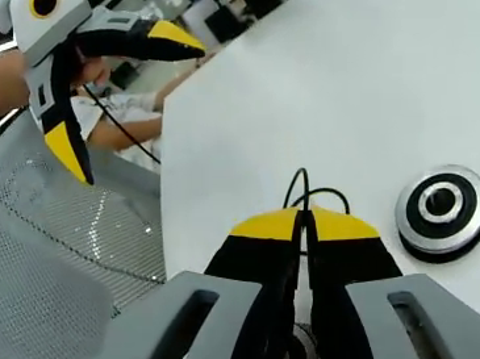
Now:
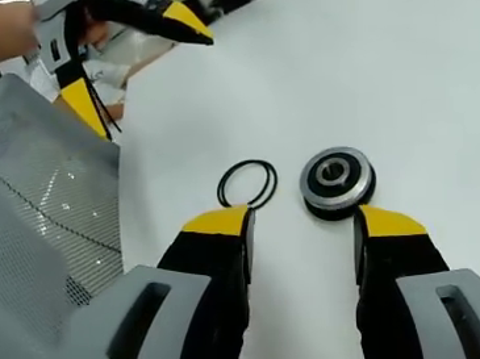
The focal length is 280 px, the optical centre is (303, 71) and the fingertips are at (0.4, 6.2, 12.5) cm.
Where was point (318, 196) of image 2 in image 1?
[422, 236]
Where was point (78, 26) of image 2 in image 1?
[70, 67]
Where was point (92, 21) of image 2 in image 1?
[86, 59]
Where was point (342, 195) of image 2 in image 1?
[455, 234]
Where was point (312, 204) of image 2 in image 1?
[412, 244]
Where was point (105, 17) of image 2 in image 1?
[98, 53]
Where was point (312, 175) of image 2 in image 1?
[412, 207]
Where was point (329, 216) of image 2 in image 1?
[432, 258]
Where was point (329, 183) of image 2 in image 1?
[437, 219]
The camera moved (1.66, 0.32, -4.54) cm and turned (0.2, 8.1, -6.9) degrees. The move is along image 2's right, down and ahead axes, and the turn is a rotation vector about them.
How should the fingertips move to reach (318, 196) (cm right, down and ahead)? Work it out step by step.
Same point in image 1: (422, 236)
Lens distortion: too large to triangulate
Depth ≈ 13.9 cm
Right of the camera ≈ 0.8 cm
Down from the camera ≈ 6.7 cm
Offset = (right, down, depth) - fingertips = (0.8, 6.7, 13.9) - (0.4, 6.2, 12.5) = (0.4, 0.5, 1.4) cm
Is that point where the fingertips would close? maybe
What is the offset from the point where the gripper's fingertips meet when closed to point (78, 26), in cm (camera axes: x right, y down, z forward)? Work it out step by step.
Same point in image 1: (70, 67)
Lens distortion: too large to triangulate
Depth ≈ 19.9 cm
Right of the camera ≈ -21.3 cm
Down from the camera ≈ -4.2 cm
Offset = (right, down, depth) - fingertips = (-21.3, -4.2, 19.9) - (0.4, 6.2, 12.5) = (-21.7, -10.4, 7.4) cm
Is that point where the fingertips would close? no
